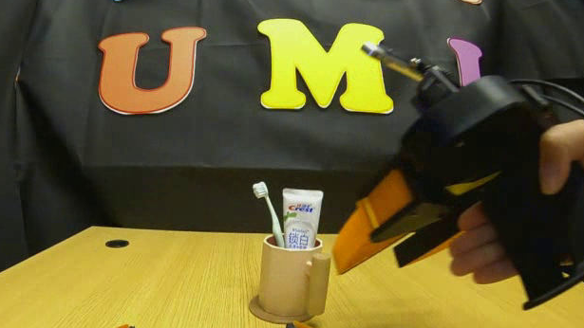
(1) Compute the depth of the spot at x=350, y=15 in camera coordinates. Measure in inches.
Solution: 29.6
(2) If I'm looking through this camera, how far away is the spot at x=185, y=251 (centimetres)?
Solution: 52.9
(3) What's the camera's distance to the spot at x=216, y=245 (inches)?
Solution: 23.3
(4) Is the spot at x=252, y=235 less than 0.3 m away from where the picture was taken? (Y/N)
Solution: N
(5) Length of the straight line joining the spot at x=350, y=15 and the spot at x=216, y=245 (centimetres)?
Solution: 76.4
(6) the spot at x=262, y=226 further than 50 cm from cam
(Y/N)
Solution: Y
